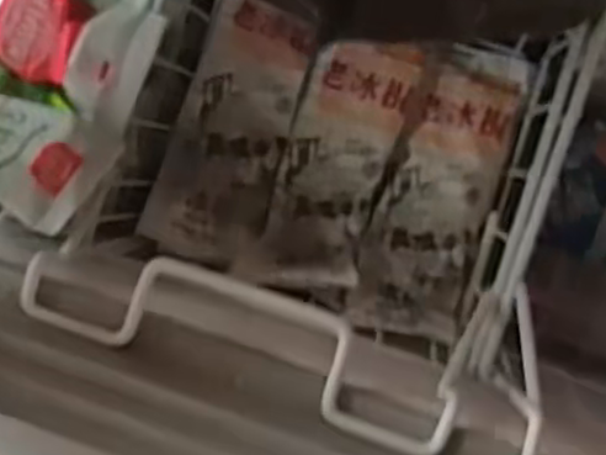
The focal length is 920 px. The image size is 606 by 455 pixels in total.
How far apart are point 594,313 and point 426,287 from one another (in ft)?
0.594

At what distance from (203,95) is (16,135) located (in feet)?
0.427

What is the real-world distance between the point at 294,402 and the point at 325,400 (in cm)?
1.4

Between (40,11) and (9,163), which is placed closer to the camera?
(9,163)

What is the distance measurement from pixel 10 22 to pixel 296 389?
250 mm

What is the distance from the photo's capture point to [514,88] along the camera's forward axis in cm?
54.0

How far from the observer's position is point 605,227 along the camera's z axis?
0.614 meters

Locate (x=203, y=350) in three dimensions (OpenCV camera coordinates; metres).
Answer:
(-0.043, 0.053, 0.398)

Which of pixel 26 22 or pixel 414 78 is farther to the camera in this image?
pixel 414 78

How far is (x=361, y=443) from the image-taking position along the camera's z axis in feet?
1.236

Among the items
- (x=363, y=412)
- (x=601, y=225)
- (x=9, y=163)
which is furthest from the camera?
(x=601, y=225)

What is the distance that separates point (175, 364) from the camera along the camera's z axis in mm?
390

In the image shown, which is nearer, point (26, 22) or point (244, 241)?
point (26, 22)

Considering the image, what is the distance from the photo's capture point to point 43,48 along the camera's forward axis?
0.476m

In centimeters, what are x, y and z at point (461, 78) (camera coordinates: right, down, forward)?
(9.4, -8.8, 54.5)

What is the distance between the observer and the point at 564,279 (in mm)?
633

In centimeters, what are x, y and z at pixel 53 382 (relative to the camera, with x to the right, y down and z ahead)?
(-9.9, 6.2, 36.5)

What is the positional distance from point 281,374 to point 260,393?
0.013 m

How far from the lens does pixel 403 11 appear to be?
1.251ft

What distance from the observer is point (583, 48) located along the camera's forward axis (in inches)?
17.75

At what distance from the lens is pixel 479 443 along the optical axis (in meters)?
0.377

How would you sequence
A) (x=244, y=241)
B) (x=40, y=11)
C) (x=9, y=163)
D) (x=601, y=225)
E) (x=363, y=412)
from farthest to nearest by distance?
(x=601, y=225)
(x=244, y=241)
(x=40, y=11)
(x=9, y=163)
(x=363, y=412)

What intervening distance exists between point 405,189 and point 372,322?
8.0 cm
